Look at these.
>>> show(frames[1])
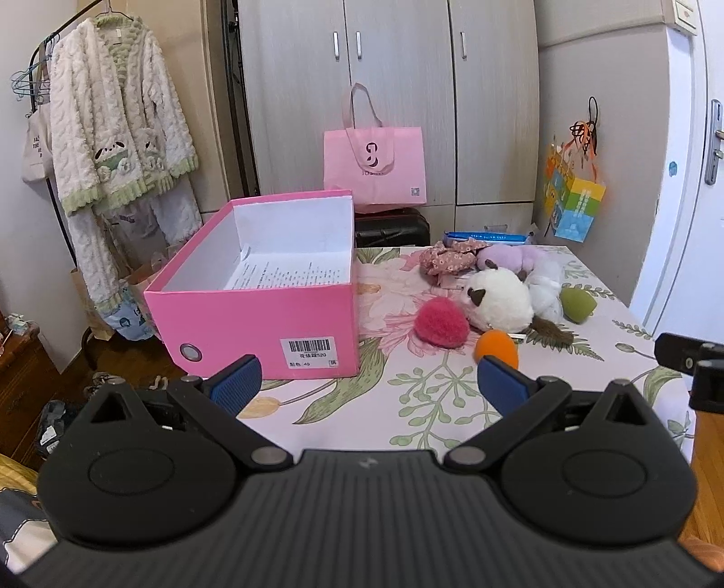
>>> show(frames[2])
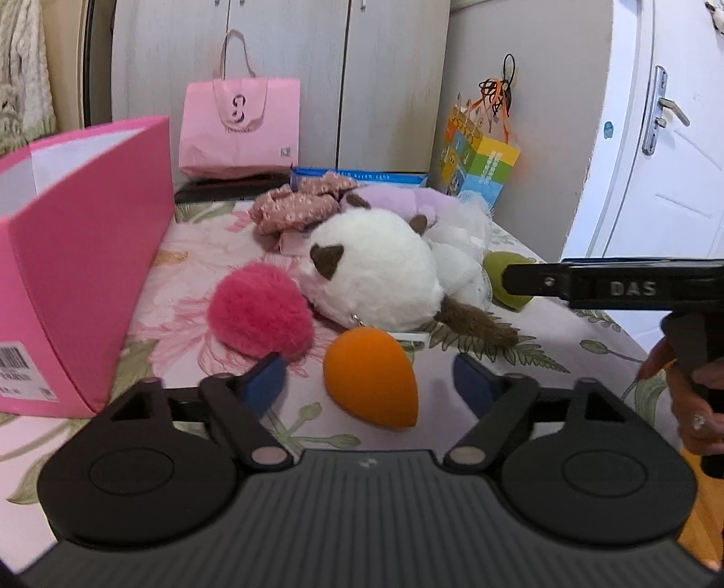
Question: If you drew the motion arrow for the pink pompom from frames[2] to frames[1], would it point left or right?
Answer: right

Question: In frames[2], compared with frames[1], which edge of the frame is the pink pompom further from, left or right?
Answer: right

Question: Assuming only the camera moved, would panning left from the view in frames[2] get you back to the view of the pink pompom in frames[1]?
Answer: yes

